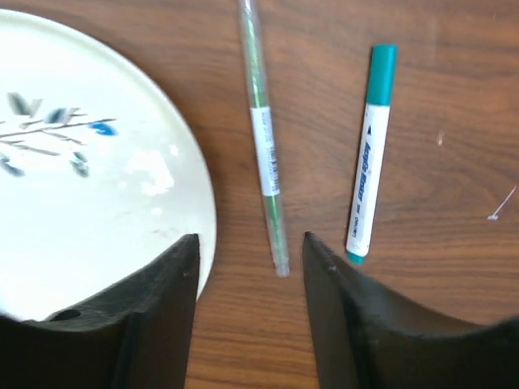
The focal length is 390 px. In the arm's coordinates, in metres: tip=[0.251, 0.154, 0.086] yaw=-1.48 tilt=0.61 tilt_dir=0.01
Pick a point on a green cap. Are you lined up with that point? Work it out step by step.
Green cap: at (385, 53)
Going straight down, the gripper lands at: (243, 192)
Offset right in the image: about 0.071 m
Offset up in the image: about 0.075 m
Image right, in the arm's axes = (cos(yaw), sin(yaw)) = (cos(-1.48), sin(-1.48)) = (0.091, -0.996)
Image up, in the arm's axes = (-sin(yaw), cos(yaw)) = (0.996, 0.091)
Move = offset right * image right + offset up * image up = 0.071 * (0.091, -0.996) + 0.075 * (0.996, 0.091) = (0.081, -0.064) m
New position = tip + move = (0.251, 0.154) + (0.081, -0.064) = (0.332, 0.090) m
Distance to move = sqrt(0.081^2 + (-0.064)^2) = 0.103 m
Lined up (within 0.02 m)? 0.103 >= 0.02, so no
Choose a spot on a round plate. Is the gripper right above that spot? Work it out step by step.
Round plate: at (69, 172)
Going straight down, the gripper lands at: (243, 192)
Offset right in the image: about -0.093 m
Offset up in the image: about 0.015 m
Image right, in the arm's axes = (cos(yaw), sin(yaw)) = (cos(-1.48), sin(-1.48)) = (0.091, -0.996)
Image up, in the arm's axes = (-sin(yaw), cos(yaw)) = (0.996, 0.091)
Move = offset right * image right + offset up * image up = -0.093 * (0.091, -0.996) + 0.015 * (0.996, 0.091) = (0.006, 0.094) m
New position = tip + move = (0.251, 0.154) + (0.006, 0.094) = (0.257, 0.248) m
Distance to move = sqrt(0.006^2 + 0.094^2) = 0.094 m
Lined up (within 0.02 m)? 0.094 >= 0.02, so no
